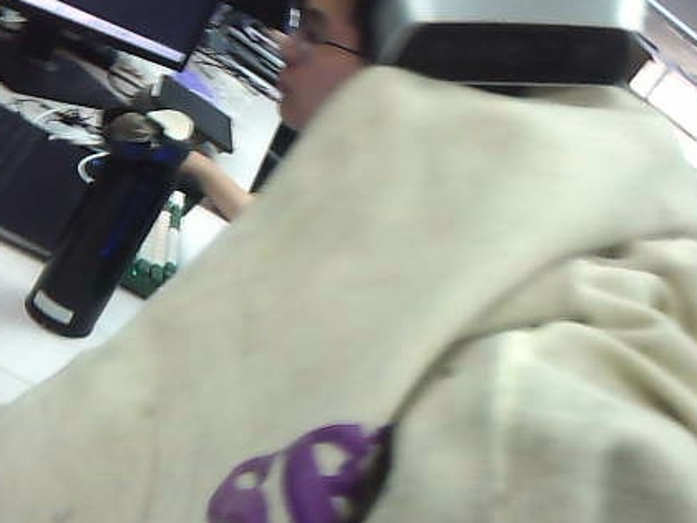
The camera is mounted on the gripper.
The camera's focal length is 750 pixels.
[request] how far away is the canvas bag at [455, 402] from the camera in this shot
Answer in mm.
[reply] 128
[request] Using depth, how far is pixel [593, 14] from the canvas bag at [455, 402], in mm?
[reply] 138
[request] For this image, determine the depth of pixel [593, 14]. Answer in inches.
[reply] 8.5
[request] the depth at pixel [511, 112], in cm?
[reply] 19.4
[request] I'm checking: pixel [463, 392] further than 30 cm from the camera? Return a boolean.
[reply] false
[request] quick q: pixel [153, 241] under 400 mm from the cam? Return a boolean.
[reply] false
